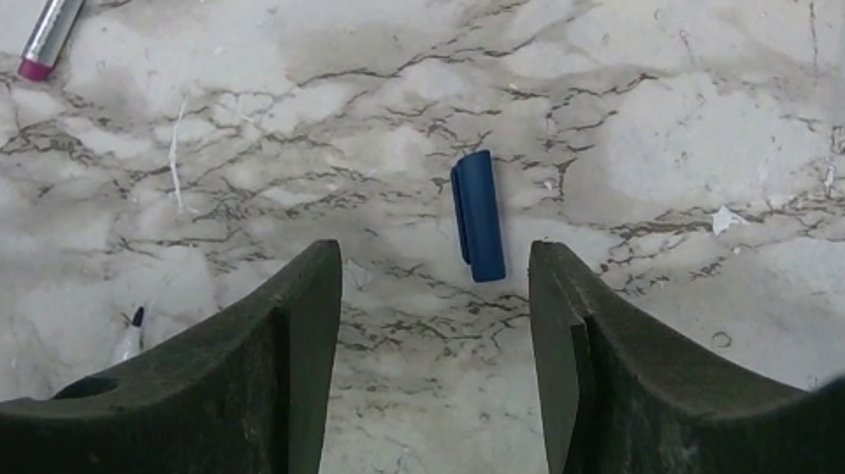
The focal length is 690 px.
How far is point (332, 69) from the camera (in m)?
0.25
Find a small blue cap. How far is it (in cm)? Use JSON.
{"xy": [478, 216], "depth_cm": 22.2}
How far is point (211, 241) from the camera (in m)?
0.25
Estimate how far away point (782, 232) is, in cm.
21.3
